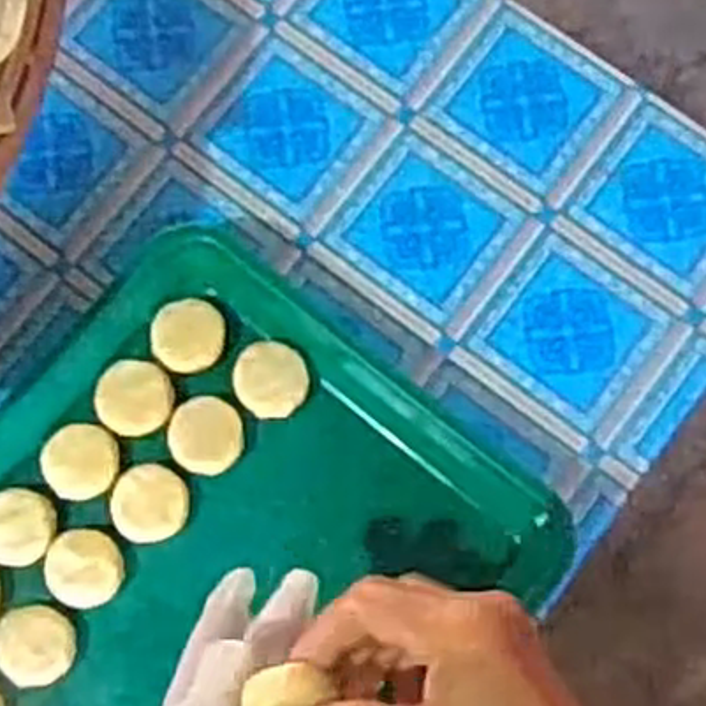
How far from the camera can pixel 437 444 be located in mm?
650

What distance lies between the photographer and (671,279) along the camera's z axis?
0.68m

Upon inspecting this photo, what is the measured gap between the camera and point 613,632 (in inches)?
51.94

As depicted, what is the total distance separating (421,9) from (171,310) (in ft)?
0.75

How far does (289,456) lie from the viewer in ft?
2.14

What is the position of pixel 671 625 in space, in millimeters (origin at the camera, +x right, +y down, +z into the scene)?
(348, 299, 1325)

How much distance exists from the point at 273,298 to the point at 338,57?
0.505ft

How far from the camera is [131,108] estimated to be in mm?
715

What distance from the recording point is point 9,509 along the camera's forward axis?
64.0cm

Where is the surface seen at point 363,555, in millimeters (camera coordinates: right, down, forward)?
(6, 107, 639)

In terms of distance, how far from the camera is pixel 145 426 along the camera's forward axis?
0.66 metres

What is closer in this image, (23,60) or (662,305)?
(23,60)

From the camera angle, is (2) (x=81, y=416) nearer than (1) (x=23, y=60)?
No

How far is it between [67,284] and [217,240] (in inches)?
3.85

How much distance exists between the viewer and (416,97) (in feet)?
2.32

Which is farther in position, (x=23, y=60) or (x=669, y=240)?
(x=669, y=240)

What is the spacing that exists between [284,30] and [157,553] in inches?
12.24

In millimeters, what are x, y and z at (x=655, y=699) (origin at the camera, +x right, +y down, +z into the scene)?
(328, 377, 1310)

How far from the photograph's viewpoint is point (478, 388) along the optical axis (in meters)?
0.66

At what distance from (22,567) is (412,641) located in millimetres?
291

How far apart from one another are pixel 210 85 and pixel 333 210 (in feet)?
0.35
